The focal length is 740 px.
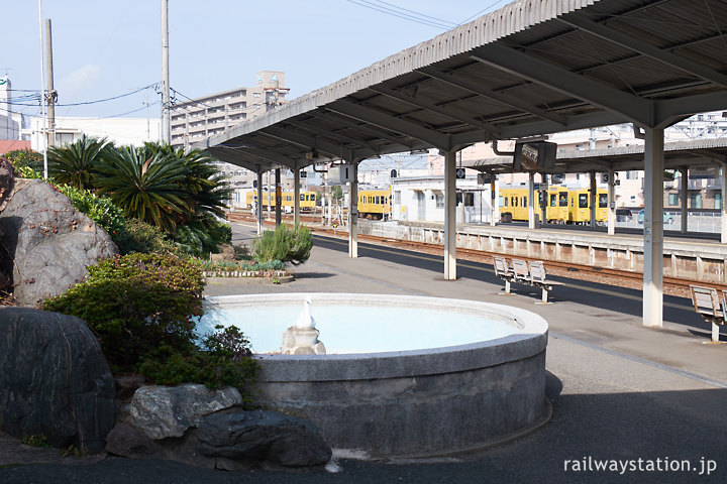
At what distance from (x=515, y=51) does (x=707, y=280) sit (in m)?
14.9

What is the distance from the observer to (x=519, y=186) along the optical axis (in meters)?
68.6

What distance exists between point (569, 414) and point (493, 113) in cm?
1093

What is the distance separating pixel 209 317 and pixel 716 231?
42058 mm

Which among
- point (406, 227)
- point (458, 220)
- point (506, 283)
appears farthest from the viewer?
point (458, 220)

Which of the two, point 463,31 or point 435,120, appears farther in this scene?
point 435,120

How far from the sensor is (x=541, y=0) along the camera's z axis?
10.4 meters

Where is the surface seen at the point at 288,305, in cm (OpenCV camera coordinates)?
(-115, 96, 1124)

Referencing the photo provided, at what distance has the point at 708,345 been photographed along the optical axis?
1224 cm

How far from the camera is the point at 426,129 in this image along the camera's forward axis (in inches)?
812

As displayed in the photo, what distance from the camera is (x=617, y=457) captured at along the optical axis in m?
6.93

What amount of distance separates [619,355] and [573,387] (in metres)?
2.33

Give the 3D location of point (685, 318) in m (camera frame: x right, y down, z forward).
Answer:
(6.74, 1.60, 15.45)

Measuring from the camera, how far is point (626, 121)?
13711 millimetres

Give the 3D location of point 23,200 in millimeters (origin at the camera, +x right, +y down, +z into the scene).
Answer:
(-4627, -571, 10031)

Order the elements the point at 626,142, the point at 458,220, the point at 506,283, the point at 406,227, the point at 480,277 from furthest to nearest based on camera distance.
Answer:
the point at 626,142 > the point at 458,220 > the point at 406,227 > the point at 480,277 > the point at 506,283

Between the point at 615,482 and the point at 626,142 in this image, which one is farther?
the point at 626,142

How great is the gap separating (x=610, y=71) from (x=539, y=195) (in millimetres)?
42245

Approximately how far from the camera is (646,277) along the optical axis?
1417 centimetres

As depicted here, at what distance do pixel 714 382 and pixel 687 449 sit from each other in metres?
2.97

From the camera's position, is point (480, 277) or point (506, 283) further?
point (480, 277)

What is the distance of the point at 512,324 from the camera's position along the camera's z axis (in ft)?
32.1

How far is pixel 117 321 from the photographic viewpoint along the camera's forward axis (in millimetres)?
6871
